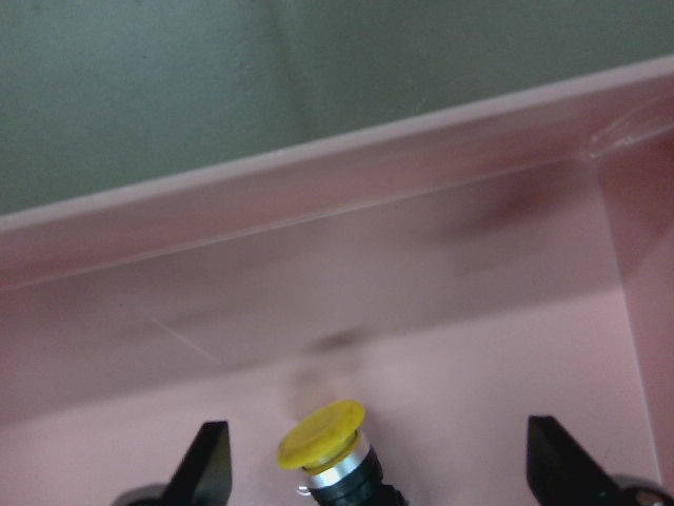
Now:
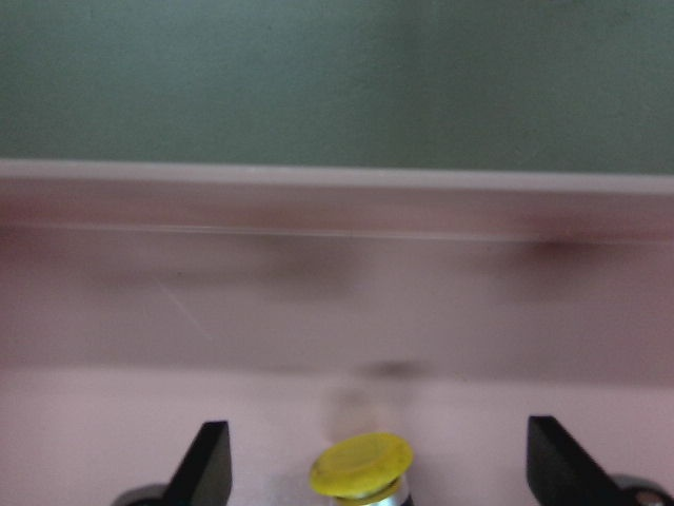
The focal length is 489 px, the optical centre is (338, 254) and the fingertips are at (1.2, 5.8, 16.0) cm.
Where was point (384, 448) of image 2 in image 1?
[337, 413]
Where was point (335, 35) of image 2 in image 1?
[207, 48]
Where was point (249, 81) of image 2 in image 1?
[139, 111]
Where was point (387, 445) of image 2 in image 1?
[340, 410]
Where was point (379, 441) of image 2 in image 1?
[334, 408]
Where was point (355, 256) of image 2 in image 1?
[287, 244]
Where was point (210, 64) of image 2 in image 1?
[99, 105]
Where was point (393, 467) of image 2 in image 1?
[344, 428]
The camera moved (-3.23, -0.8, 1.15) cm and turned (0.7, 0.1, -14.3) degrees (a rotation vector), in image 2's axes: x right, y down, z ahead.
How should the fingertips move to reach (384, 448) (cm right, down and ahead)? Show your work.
Same point in image 1: (337, 413)
Lens distortion: small
Corrected for the turn = (337, 413) rotated by (-0.7, -0.1, 14.3) degrees = (296, 414)
Parallax in x = 296 - 384 = -88 px
Pixels from centre = 296 - 338 = -42 px
Depth = (focal length * move right - pixels from centre * move ahead) / parallax = (489 * (-3.23) - (-42) * 1.15) / (-88) = (-1579.47 - (-48.3)) / (-88) = -1531.17 / (-88) = 17.4 cm
Right of the camera = (x - centre x) * depth / focal length = (384 - 338) * 17.4 / 489 = 1.6 cm
Down from the camera = (y - centre y) * depth / focal length = (448 - 254) * 17.4 / 489 = 6.9 cm
From the fingertips = (right, down, depth) - fingertips = (1.6, 6.9, 17.4) - (1.2, 5.8, 16.0) = (0.4, 1.1, 1.4) cm
Between the fingers? maybe
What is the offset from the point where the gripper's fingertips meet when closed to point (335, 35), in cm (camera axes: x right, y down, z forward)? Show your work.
Same point in image 1: (207, 48)
Lens distortion: small
Corrected for the turn = (207, 48) rotated by (-0.7, -0.1, 14.3) degrees = (261, 29)
Parallax in x = 261 - 335 = -74 px
Pixels from centre = 261 - 338 = -77 px
Depth = (focal length * move right - pixels from centre * move ahead) / parallax = (489 * (-3.23) - (-77) * 1.15) / (-74) = (-1579.47 - (-88.55)) / (-74) = -1490.92 / (-74) = 20.1 cm
Right of the camera = (x - centre x) * depth / focal length = (335 - 338) * 20.1 / 489 = -0.1 cm
Down from the camera = (y - centre y) * depth / focal length = (35 - 254) * 20.1 / 489 = -9.0 cm
From the fingertips = (right, down, depth) - fingertips = (-0.1, -9.0, 20.1) - (1.2, 5.8, 16.0) = (-1.3, -14.8, 4.1) cm
Between the fingers? no
